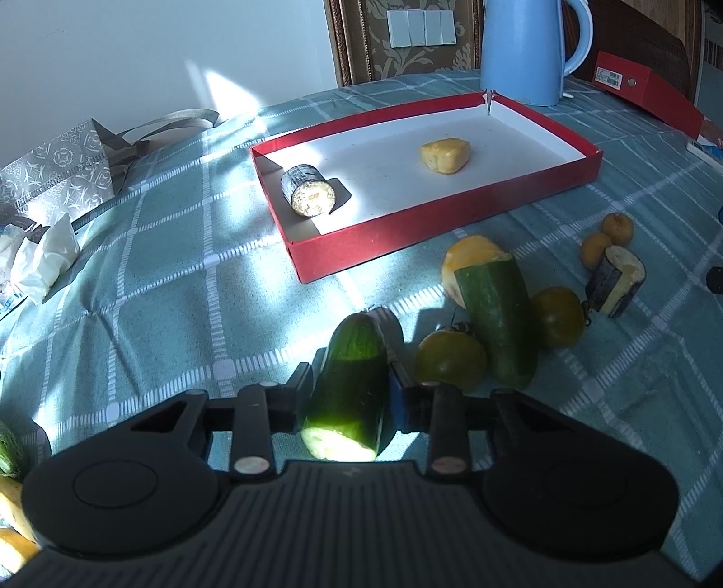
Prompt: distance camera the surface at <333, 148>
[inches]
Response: About 13.5 inches.

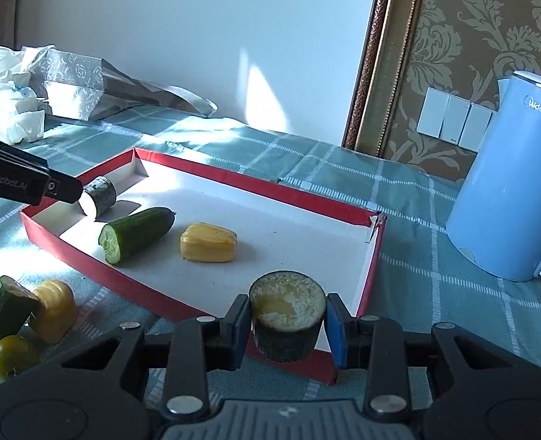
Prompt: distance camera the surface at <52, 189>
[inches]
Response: About 7.4 inches.

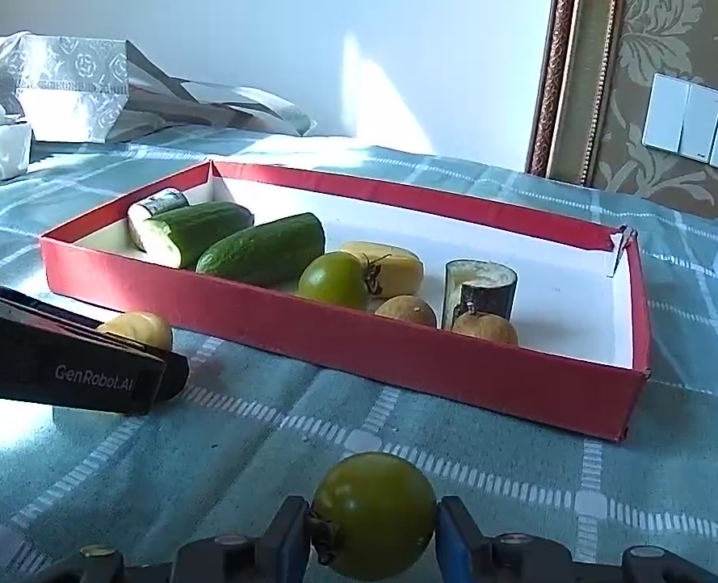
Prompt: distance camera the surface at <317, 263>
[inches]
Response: About 11.6 inches.

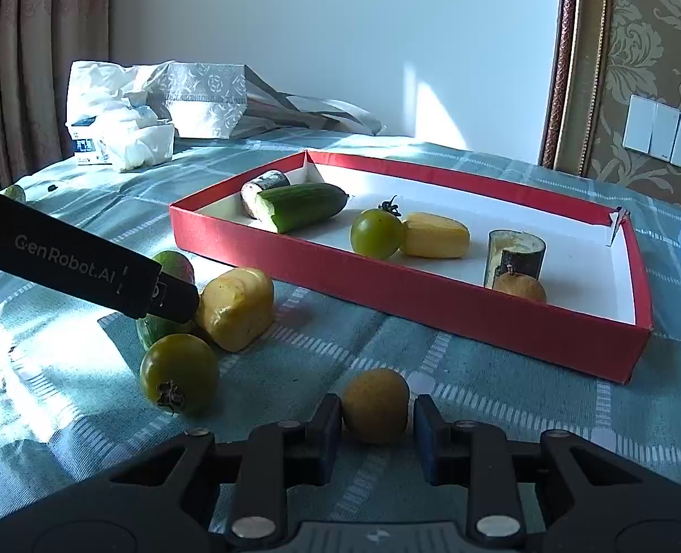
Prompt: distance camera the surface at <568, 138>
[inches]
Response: About 22.1 inches.

